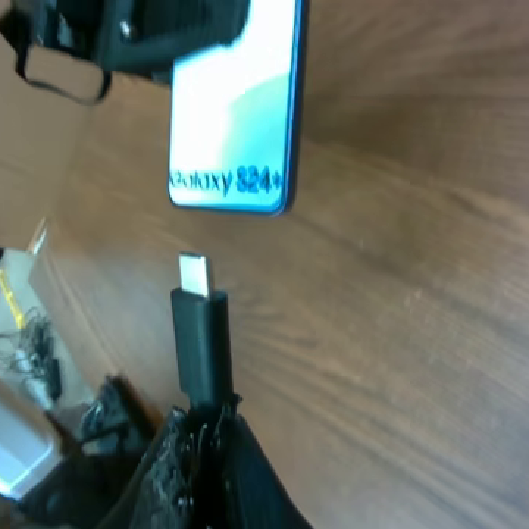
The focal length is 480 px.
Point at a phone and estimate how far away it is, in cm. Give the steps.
Location: (237, 80)
Endpoints: (230, 210), (240, 36)
Size in the image = √((240 - 230)² + (210 - 36)²) = 174 px
True size ≈ 7.4 cm
Distance = focal length · true size / size in the image = 480 · 7.4 / 174 = 20.4 cm
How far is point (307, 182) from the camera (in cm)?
45.5
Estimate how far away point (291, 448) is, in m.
0.408
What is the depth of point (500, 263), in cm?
31.8
